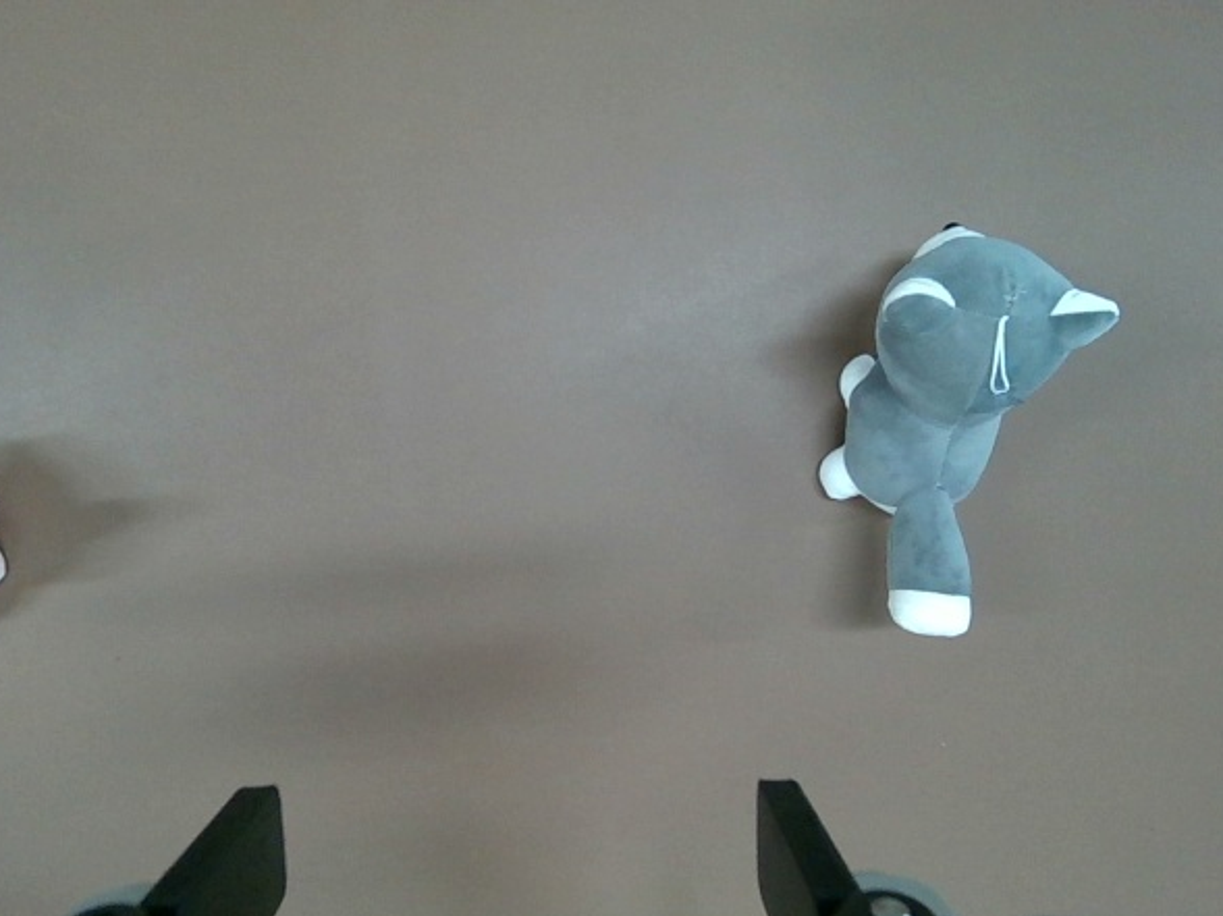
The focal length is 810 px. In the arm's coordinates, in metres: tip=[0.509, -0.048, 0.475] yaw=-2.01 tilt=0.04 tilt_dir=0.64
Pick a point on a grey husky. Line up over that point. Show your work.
Grey husky: at (954, 416)
Spot straight below the gripper: (577, 518)
Gap right in the picture ~ 0.247 m
Gap up in the picture ~ 0.077 m
Picture right, in the arm's axes = (cos(yaw), sin(yaw)) = (cos(-2.01), sin(-2.01)) = (-0.425, -0.905)
Picture up, in the arm's axes = (-sin(yaw), cos(yaw)) = (0.905, -0.425)
Move = gap right * picture right + gap up * picture up = 0.247 * (-0.425, -0.905) + 0.077 * (0.905, -0.425) = (-0.035, -0.256) m
New position = tip + move = (0.509, -0.048) + (-0.035, -0.256) = (0.474, -0.304) m
Length of the move = sqrt((-0.035)**2 + (-0.256)**2) = 0.258 m
Lined up before the move (within 0.02 m)? 0.258 >= 0.02, so no
